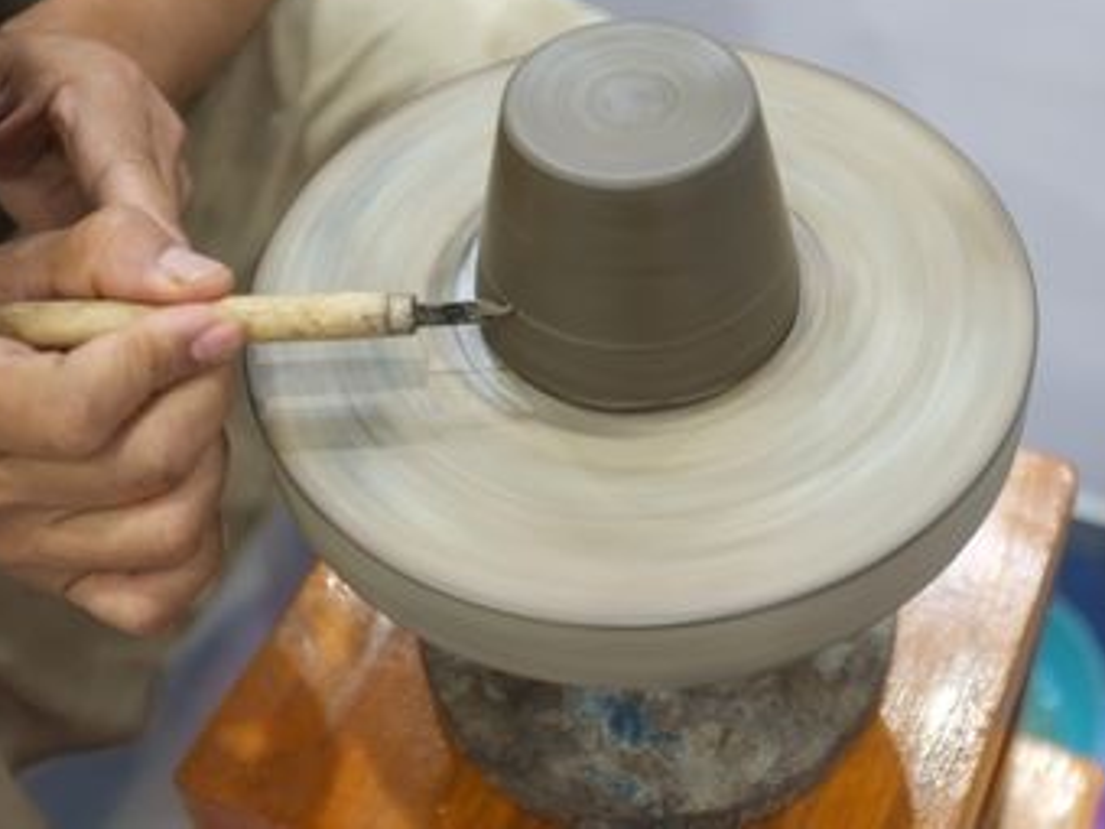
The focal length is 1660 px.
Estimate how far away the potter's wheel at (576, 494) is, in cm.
66.6
